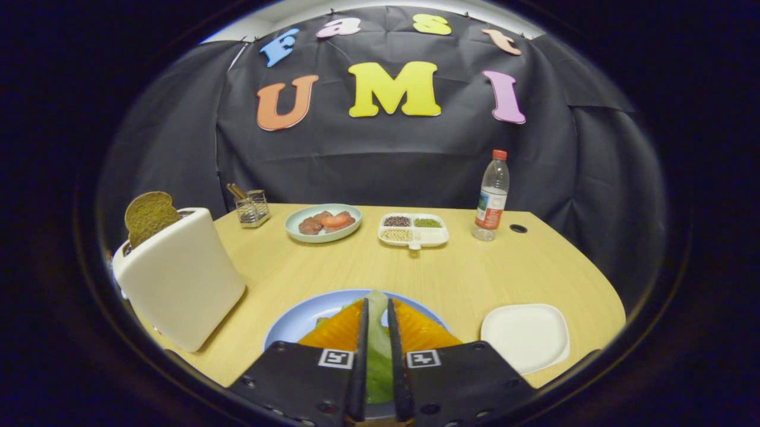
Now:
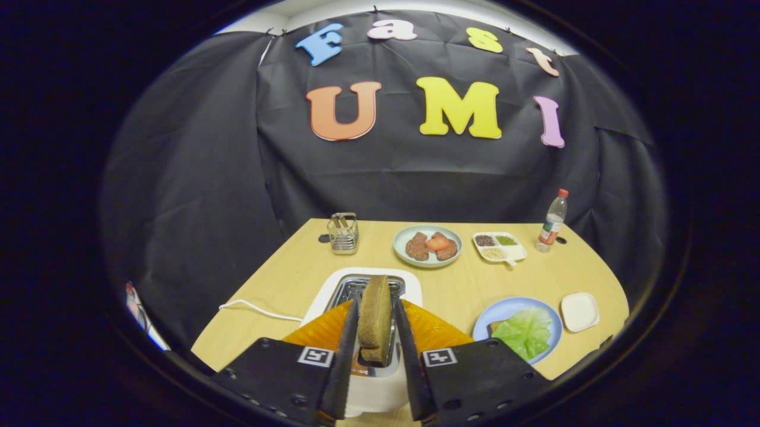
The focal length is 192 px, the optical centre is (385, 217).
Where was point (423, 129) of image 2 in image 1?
[352, 112]
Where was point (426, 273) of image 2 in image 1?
[303, 250]
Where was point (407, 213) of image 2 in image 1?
[336, 197]
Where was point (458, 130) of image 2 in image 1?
[389, 110]
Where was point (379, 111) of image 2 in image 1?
[313, 100]
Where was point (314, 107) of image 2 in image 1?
[261, 102]
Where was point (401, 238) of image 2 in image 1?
[302, 214]
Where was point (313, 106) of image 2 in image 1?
[260, 101]
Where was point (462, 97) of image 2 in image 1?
[394, 77]
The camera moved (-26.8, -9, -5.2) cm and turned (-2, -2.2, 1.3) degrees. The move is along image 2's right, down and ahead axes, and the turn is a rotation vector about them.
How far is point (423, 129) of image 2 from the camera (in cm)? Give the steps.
Match in image 1: (352, 112)
Lens distortion: too large to triangulate
Depth by eye ≈ 66.8 cm
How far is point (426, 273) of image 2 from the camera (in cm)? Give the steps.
Match in image 1: (303, 250)
Lens distortion: too large to triangulate
Depth by eye ≈ 45.2 cm
